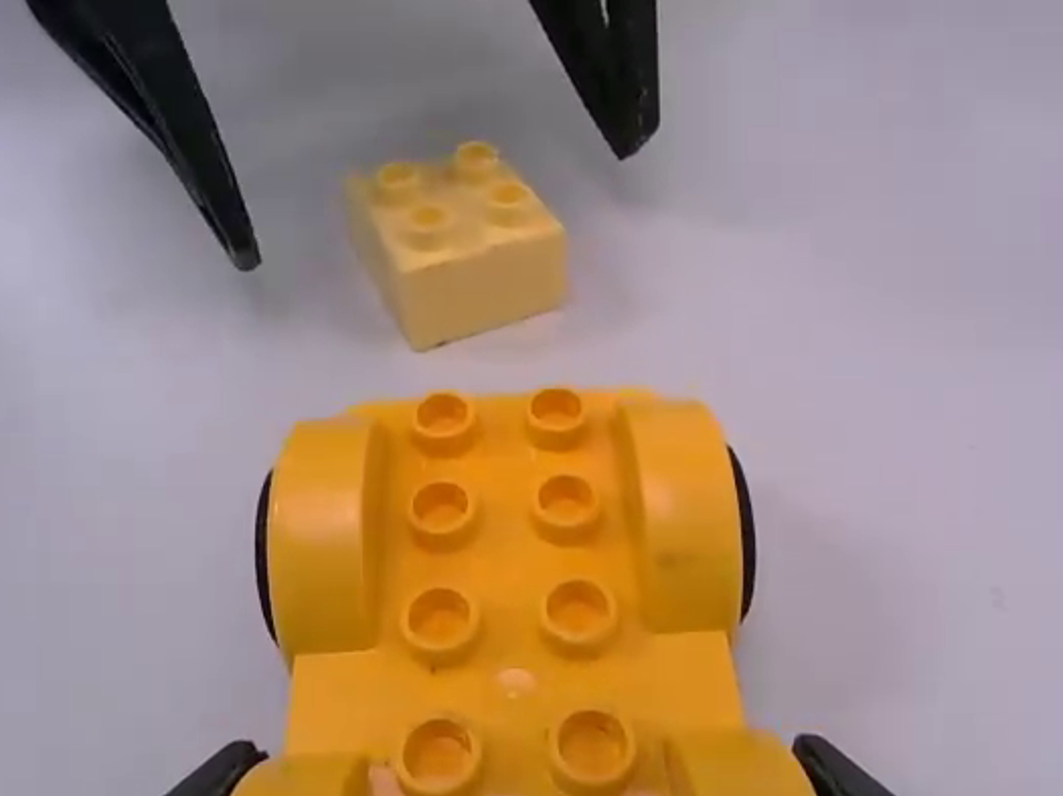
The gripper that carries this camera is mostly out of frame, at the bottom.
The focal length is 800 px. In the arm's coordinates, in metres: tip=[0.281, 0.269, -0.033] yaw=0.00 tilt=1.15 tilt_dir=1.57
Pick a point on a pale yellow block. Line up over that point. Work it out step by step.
Pale yellow block: pixel (462, 266)
Where the gripper would land: (530, 786)
Offset right in the image ≈ -0.012 m
Offset up in the image ≈ 0.090 m
Image right, in the arm's axes = (cos(yaw), sin(yaw)) = (cos(0.00), sin(0.00)) = (1.000, 0.000)
Image up, in the arm's axes = (-sin(yaw), cos(yaw)) = (0.000, 1.000)
Move = offset right × image right + offset up × image up = -0.012 × (1.000, 0.000) + 0.090 × (0.000, 1.000) = (-0.012, 0.090) m
Target = tip + move = (0.281, 0.269) + (-0.012, 0.090) = (0.269, 0.359) m
Distance to move = √((-0.012)² + 0.090²) = 0.091 m
Lined up before the move (within 0.02 m)? 0.091 ≥ 0.02, so no
